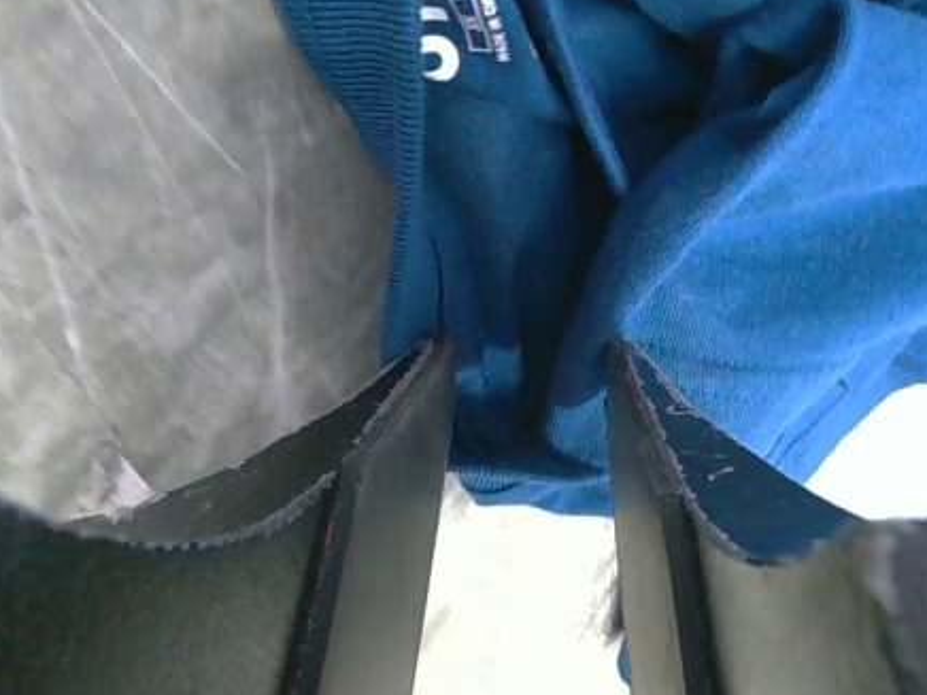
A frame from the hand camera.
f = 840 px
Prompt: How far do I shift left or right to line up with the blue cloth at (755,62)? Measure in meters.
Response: 0.037 meters right, roughly.

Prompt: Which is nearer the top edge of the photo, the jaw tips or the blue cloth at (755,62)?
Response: The blue cloth at (755,62) is closer to the top edge than the jaw tips.

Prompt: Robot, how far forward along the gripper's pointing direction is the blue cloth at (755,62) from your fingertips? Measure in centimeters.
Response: 2.8 centimeters ahead.

